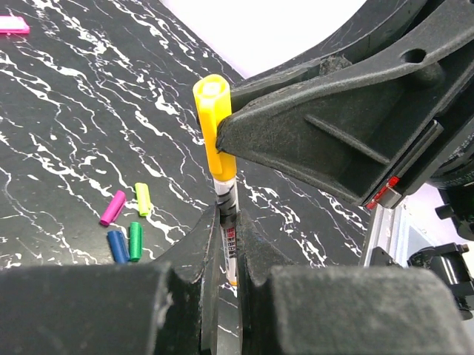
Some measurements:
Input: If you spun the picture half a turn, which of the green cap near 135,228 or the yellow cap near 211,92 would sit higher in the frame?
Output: the green cap
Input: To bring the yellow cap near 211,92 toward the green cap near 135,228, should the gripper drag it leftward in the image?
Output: yes
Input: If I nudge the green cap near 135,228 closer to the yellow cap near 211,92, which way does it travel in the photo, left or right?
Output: right
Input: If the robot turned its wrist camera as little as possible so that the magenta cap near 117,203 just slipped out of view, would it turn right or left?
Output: right
